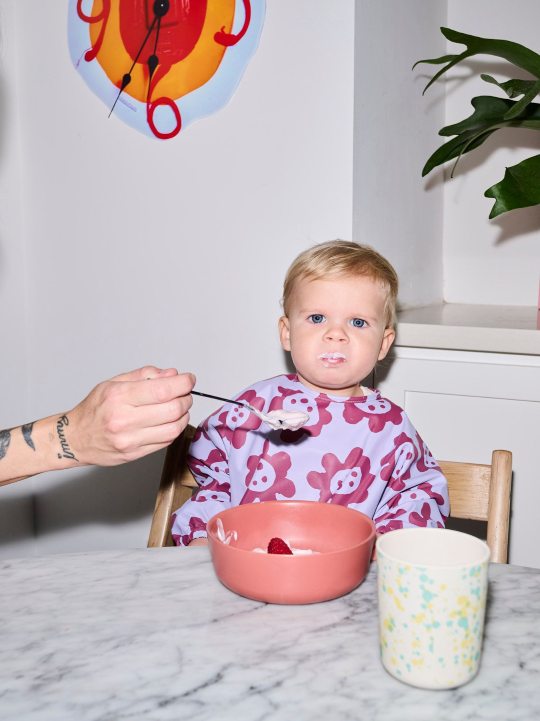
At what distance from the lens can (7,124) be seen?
1.64 m

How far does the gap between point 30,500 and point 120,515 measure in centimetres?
26

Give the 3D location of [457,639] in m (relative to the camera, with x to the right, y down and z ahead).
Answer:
(0.14, 0.20, 0.50)

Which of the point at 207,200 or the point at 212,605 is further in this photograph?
the point at 207,200

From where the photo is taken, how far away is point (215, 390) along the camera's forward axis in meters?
1.52

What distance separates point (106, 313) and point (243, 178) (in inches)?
18.4

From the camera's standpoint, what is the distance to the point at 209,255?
149cm

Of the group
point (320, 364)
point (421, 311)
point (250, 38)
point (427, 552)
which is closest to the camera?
point (427, 552)

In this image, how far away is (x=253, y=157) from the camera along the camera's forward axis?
142 centimetres

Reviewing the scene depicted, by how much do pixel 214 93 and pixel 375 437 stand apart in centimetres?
79

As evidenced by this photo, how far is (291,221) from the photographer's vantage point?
139cm

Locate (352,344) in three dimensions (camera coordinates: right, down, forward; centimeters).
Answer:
(14, -3, 113)

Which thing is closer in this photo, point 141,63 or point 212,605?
point 212,605

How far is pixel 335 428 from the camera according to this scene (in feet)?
3.80

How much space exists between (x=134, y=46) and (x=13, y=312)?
2.25 feet

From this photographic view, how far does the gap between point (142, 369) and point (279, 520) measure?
0.26 m

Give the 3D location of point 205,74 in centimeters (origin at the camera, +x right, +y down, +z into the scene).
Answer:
(-13, -59, 143)

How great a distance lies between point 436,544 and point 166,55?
1.25 metres

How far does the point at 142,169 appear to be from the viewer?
1536 mm

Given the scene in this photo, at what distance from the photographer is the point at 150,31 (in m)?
1.47

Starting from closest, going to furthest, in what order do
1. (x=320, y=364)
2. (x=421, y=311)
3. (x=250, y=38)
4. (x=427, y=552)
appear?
1. (x=427, y=552)
2. (x=320, y=364)
3. (x=250, y=38)
4. (x=421, y=311)

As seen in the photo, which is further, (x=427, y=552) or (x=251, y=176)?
(x=251, y=176)

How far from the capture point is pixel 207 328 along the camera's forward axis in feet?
4.98
